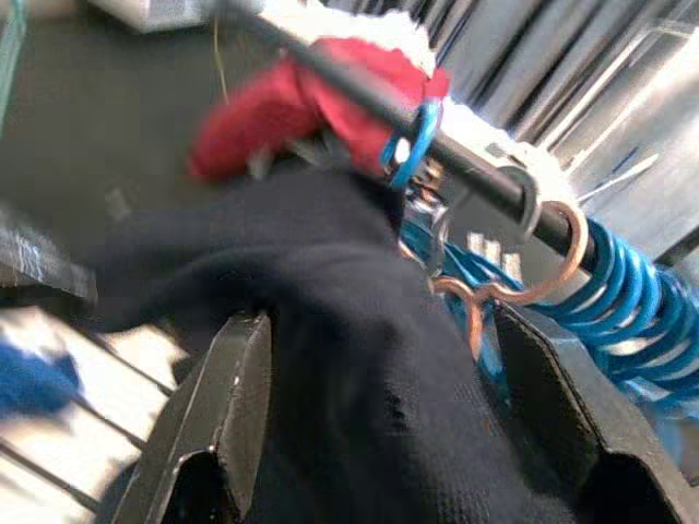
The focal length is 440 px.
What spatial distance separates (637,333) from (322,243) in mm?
172

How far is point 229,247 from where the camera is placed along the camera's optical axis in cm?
11.7

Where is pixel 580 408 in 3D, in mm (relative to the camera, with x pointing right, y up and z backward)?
(39, -26, -73)

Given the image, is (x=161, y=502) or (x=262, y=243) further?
(x=262, y=243)

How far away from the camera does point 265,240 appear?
0.117 metres

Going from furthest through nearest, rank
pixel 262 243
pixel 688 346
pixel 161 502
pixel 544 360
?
pixel 688 346 → pixel 262 243 → pixel 544 360 → pixel 161 502

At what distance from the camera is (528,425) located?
0.087 m

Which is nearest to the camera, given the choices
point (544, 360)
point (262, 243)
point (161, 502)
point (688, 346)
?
point (161, 502)

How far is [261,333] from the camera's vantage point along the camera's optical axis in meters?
0.091

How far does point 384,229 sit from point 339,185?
0.022m

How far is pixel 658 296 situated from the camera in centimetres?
22.6

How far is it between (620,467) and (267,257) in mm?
82

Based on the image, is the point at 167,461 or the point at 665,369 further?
the point at 665,369

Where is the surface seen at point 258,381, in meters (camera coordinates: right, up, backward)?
(-0.018, -0.025, -0.087)

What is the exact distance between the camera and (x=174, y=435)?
69mm

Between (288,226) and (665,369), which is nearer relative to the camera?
(288,226)

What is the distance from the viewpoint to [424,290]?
0.366 feet

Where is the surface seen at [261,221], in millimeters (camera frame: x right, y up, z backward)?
(-25, 9, -127)

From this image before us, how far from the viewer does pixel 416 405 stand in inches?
3.18

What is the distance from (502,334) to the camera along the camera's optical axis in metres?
0.101

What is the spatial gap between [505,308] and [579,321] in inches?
5.16

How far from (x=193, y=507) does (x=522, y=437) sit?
0.060 m
